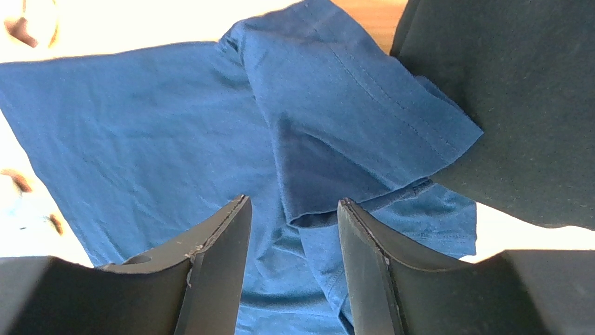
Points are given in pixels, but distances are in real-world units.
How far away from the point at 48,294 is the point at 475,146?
0.162 meters

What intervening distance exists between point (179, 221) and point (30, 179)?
0.327 meters

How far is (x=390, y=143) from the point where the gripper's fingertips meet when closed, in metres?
0.062

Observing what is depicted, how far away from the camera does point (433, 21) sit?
129mm

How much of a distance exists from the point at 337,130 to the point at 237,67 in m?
0.129

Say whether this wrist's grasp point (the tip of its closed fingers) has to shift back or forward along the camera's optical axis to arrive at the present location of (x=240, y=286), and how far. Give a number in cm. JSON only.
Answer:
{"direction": "back", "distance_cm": 2.6}

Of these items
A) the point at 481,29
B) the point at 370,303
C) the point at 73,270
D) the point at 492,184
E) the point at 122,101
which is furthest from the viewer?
the point at 122,101

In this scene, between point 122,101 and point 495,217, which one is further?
point 122,101

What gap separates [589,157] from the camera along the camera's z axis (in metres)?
0.122

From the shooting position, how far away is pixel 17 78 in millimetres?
393

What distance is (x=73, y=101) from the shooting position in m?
0.370

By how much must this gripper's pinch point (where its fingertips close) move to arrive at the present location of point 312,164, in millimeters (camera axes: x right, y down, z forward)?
(13, -19, 40)

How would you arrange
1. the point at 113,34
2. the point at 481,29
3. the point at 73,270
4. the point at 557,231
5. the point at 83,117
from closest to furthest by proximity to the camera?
the point at 73,270
the point at 481,29
the point at 557,231
the point at 113,34
the point at 83,117

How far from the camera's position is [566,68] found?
10.9 cm

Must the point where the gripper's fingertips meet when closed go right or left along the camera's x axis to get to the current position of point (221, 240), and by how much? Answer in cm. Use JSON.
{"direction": "left", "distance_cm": 2.2}

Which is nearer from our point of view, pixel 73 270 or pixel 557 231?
pixel 73 270

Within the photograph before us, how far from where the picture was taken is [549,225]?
155mm

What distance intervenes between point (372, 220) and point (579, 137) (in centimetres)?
9.3

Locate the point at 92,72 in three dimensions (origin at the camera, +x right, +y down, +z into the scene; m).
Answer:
(-0.227, -0.105, 0.334)

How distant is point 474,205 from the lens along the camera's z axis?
0.234 metres

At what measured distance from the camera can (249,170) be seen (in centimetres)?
30.8

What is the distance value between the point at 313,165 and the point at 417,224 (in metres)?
0.130

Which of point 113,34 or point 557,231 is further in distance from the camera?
point 113,34

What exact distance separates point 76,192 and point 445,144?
528mm

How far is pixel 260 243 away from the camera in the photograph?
1.151ft

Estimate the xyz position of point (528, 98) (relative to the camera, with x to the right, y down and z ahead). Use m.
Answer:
(0.096, -0.028, 0.121)

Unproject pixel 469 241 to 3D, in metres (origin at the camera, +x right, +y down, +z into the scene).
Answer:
(0.147, 0.062, 0.249)
